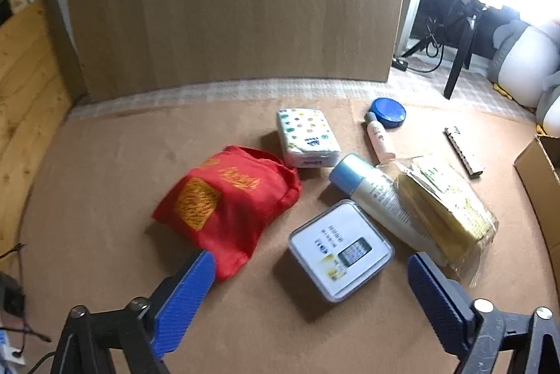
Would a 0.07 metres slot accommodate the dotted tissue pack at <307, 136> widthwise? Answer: Yes
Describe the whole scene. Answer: Several small items, including a red pouch with yellow markings, a dotted pack, a square white case and a white tube with a blue cap, lie on a brown surface. Two dark gripper parts with blue pads reach in from the bottom corners. Behind the items is a cardboard panel, with penguin plush toys and a tripod at the upper right.
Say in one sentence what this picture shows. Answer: The picture shows a robot's gripper parts facing a group of small household items on a brown surface.
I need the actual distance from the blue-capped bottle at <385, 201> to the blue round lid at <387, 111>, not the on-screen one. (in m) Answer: 0.15 metres
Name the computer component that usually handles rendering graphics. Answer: The GPU (graphics processing unit)
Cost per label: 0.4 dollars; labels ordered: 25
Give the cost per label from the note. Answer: 0.4 dollars
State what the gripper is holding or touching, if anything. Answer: The gripper doesn't appear to be holding anything.
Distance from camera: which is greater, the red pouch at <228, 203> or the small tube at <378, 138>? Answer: It would be the small tube.
